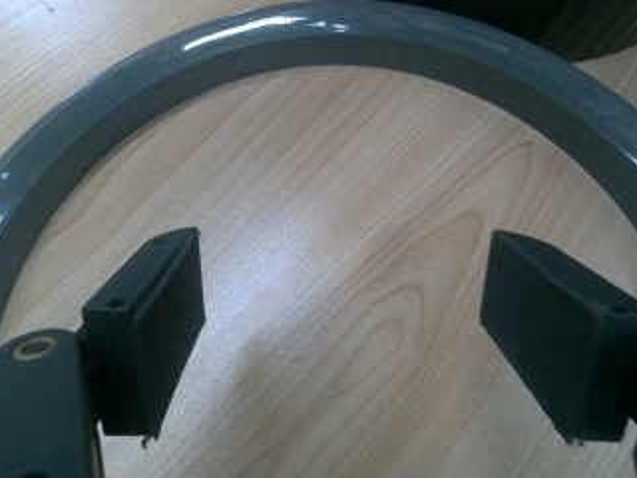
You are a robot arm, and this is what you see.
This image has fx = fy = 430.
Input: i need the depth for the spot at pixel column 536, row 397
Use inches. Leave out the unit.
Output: 3.4
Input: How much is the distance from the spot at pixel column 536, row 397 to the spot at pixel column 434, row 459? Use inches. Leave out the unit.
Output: 2.2
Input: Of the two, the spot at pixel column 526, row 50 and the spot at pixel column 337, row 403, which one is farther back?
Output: spot at pixel column 526, row 50
